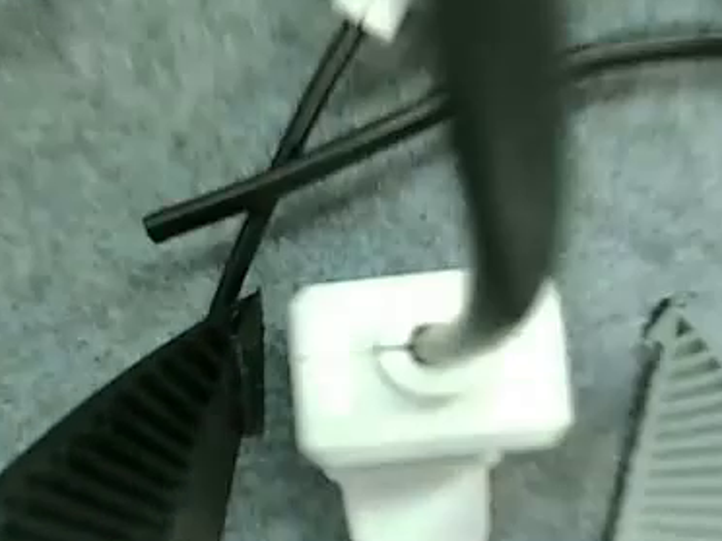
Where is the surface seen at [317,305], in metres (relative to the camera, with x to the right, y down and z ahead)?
(-0.006, 0.004, 0.112)

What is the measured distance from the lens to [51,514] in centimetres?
8.7

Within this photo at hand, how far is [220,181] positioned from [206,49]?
2.1 cm

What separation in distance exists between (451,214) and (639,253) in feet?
0.094

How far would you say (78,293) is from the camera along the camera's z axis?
0.138 meters

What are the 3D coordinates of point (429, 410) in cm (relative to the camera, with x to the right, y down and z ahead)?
(0.8, 1.7, 10.7)

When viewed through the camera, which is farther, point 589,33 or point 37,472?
point 589,33

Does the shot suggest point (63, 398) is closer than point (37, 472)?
No

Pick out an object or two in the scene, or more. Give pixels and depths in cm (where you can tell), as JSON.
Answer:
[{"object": "thick black cable", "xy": [486, 24]}, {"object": "white connector", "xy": [426, 384], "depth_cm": 10.6}]

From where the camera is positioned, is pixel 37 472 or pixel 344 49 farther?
pixel 344 49

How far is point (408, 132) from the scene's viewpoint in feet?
0.400

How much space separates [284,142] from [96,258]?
0.120ft

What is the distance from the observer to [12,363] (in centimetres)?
13.9

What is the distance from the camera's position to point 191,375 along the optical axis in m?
0.110

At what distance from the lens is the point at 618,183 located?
134 mm

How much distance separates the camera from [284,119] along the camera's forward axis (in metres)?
0.134

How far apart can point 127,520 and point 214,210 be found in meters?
0.045

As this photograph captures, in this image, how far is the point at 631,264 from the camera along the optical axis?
0.442 feet
